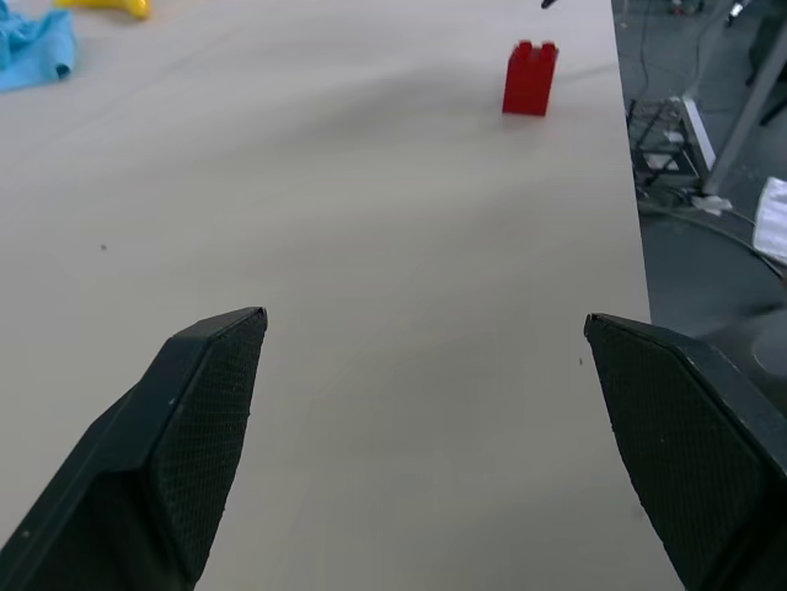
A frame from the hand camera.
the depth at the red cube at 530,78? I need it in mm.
Approximately 326 mm.
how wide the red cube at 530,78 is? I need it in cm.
About 3.1 cm across.
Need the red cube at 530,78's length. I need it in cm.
Around 4.6 cm, longest side.
